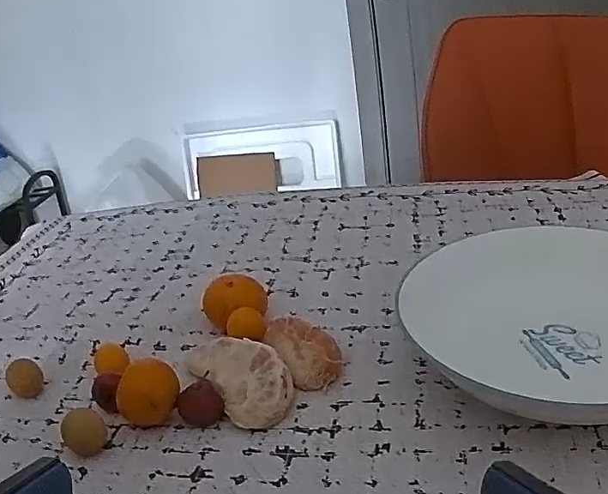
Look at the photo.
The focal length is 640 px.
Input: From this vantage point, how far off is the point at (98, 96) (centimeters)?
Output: 192.4 cm.
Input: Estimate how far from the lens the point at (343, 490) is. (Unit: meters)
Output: 0.284 m.
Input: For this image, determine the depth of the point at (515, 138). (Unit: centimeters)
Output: 85.4 cm.
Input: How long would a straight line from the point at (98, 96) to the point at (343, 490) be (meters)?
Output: 1.868 m.
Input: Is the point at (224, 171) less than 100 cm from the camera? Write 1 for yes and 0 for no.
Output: 0
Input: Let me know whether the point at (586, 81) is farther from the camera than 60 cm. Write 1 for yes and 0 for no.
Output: 1
